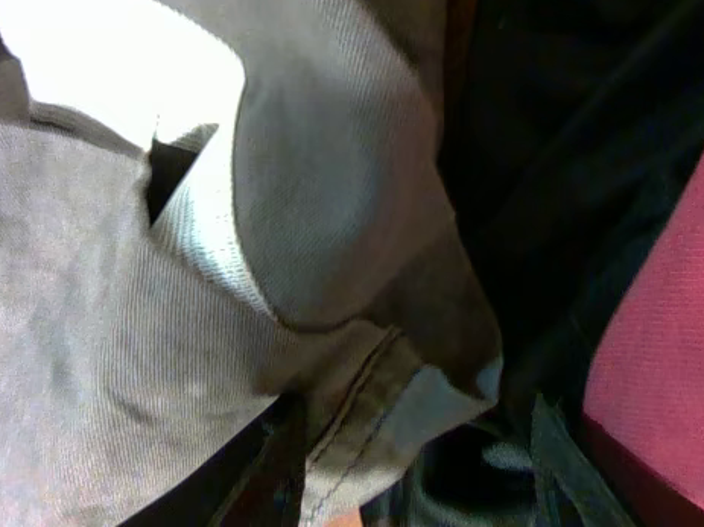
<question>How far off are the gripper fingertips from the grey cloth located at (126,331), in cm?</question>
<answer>My estimate: 5.4 cm.</answer>
